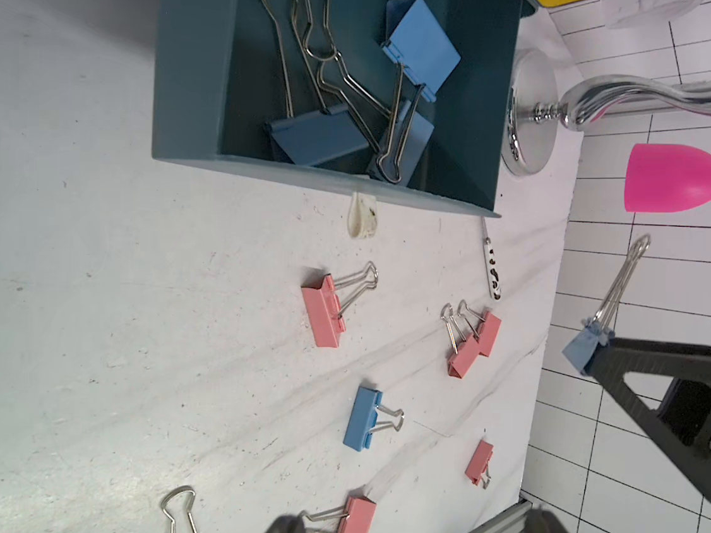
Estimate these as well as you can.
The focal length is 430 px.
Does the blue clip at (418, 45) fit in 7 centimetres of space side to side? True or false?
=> True.
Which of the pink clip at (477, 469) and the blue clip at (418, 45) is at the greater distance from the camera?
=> pink clip
